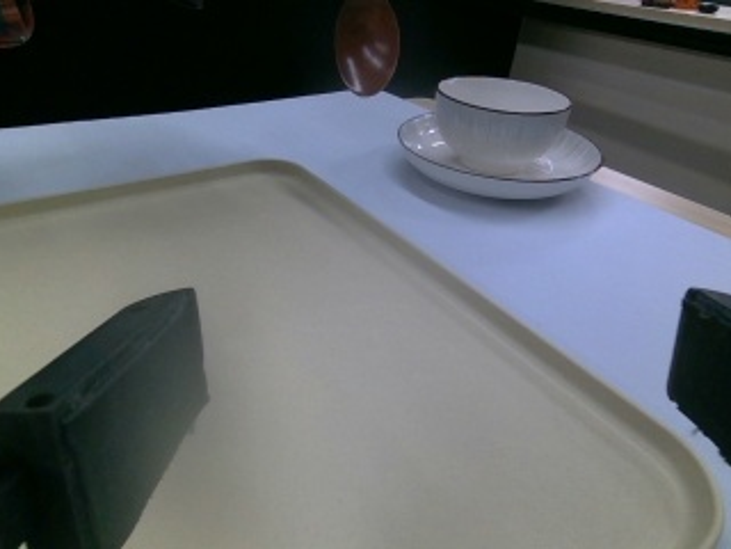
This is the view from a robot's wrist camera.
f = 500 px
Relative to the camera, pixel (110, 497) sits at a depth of 62 mm.
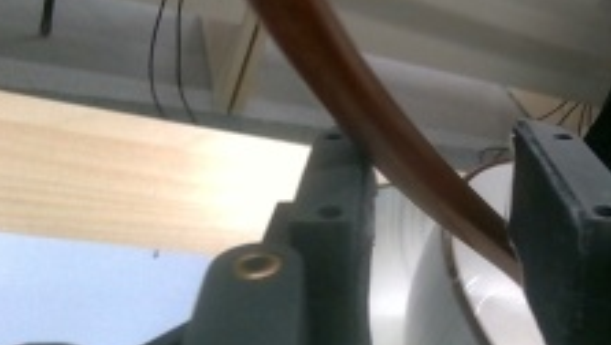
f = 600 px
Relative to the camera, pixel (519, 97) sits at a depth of 2059 mm.
